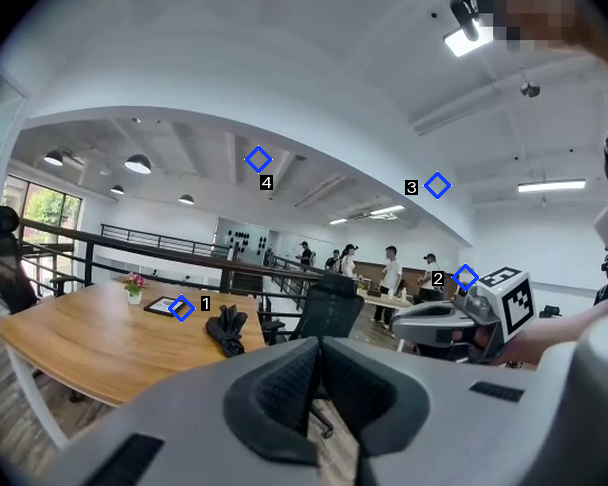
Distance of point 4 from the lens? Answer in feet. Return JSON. {"value_ft": 14.7}
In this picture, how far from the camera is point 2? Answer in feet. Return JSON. {"value_ft": 9.7}
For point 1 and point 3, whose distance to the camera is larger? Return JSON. {"value": "point 3"}
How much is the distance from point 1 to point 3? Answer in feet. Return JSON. {"value_ft": 11.6}
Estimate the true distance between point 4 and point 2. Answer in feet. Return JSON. {"value_ft": 20.4}
